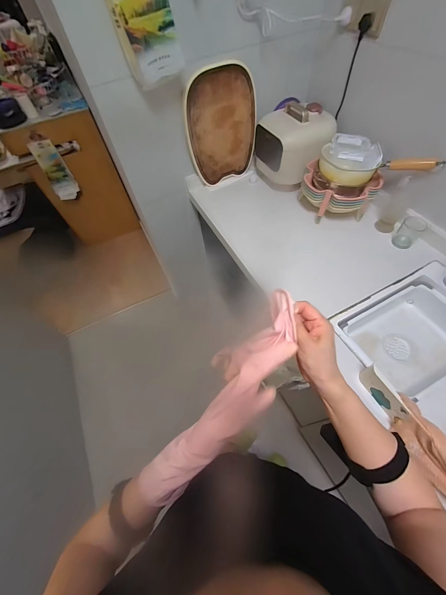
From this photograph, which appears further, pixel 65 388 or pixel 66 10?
pixel 65 388

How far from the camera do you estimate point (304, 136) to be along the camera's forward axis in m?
0.824

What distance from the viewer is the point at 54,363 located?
161.2 centimetres

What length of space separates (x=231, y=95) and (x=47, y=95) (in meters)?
1.270

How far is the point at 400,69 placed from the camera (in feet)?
2.381

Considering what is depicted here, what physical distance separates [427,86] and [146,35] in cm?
78.7

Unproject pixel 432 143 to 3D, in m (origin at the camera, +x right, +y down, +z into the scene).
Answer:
(0.640, -0.469, 0.737)

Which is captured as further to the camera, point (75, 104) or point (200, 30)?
point (75, 104)

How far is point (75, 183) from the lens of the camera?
1.565m

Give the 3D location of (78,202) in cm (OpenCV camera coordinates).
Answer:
(-103.8, -68.7, 173.6)

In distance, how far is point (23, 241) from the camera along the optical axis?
2007 mm

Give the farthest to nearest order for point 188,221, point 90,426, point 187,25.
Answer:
point 90,426 > point 188,221 > point 187,25

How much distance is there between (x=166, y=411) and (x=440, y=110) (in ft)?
7.703

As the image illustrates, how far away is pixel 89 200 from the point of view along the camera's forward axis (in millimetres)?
1760

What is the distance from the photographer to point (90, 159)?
62.89 inches

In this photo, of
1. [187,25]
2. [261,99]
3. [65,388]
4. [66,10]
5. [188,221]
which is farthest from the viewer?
[65,388]

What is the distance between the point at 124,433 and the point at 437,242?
2.265m

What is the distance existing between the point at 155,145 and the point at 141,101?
5.83 inches

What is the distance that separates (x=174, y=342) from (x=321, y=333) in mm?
2066

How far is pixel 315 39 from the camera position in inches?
34.47

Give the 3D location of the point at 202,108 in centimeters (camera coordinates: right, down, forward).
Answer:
(-7.0, -65.2, 83.2)

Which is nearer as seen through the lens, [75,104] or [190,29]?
[190,29]

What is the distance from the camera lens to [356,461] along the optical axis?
1.085 feet
